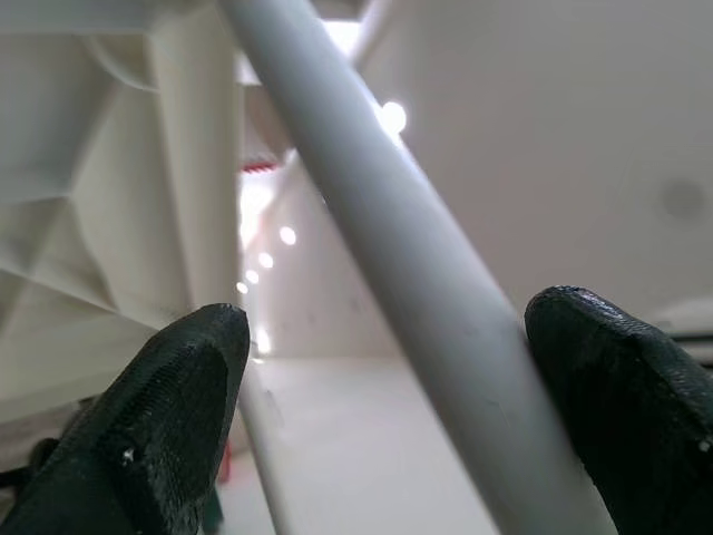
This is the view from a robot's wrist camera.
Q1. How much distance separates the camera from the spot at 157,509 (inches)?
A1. It's 2.4in away.

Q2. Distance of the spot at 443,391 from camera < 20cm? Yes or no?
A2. Yes

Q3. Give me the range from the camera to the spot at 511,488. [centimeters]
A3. 8.0cm, roughly.

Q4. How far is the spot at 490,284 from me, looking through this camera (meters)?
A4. Its depth is about 0.098m.

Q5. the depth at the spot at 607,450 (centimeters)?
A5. Looks like 7.3cm.

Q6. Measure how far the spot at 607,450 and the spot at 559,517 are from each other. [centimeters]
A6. Just about 1.4cm.

